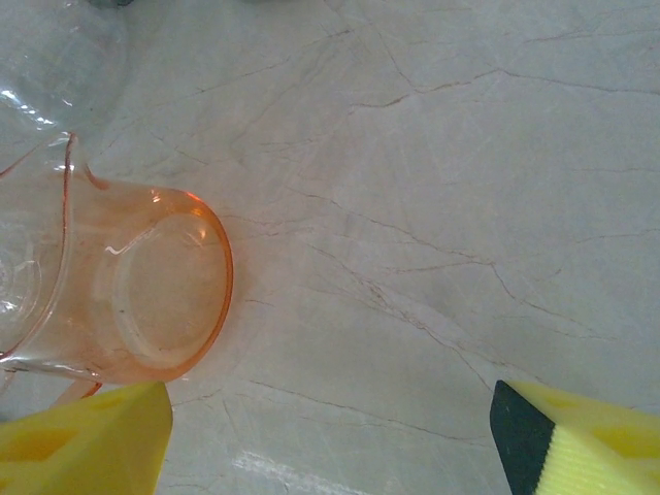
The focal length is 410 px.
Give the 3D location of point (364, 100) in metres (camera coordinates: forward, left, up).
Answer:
(0.201, -0.020, 0.074)

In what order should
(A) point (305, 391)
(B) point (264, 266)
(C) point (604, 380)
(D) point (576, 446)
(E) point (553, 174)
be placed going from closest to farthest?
(D) point (576, 446) < (C) point (604, 380) < (E) point (553, 174) < (A) point (305, 391) < (B) point (264, 266)

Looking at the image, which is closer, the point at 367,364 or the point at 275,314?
the point at 367,364

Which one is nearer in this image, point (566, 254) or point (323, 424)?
point (566, 254)

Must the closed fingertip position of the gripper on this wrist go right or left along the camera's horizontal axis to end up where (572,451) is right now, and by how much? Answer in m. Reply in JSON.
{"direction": "right", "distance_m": 0.038}

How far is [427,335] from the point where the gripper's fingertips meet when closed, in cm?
8.4

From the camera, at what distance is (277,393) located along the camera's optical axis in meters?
0.19

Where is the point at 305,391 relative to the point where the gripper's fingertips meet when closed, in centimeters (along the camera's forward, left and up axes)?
(8.9, 1.0, -2.9)

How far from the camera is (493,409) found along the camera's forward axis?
0.09 metres

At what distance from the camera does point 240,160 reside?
0.23m

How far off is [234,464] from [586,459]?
0.547 ft

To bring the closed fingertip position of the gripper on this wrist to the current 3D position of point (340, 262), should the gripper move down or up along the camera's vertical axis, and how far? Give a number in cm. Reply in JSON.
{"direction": "up", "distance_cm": 2.9}

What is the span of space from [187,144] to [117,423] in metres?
0.20

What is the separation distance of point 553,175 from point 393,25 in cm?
11.0

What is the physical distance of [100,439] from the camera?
0.07m

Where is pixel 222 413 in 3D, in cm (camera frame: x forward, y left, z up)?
(19.7, 5.0, -8.0)

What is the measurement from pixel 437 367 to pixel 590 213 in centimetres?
8.2

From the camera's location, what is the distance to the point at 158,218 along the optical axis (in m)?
0.24

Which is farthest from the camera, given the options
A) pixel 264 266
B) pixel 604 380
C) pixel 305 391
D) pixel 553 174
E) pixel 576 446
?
pixel 264 266

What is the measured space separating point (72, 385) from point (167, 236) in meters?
0.11

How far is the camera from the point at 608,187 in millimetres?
150

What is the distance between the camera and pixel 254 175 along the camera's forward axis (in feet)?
0.72

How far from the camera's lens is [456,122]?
0.589ft

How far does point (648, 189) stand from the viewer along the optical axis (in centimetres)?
14.5

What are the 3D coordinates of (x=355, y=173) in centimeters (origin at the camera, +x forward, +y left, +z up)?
(19.5, -1.4, 3.6)

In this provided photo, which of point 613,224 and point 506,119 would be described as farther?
point 506,119

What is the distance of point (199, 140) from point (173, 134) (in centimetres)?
2.3
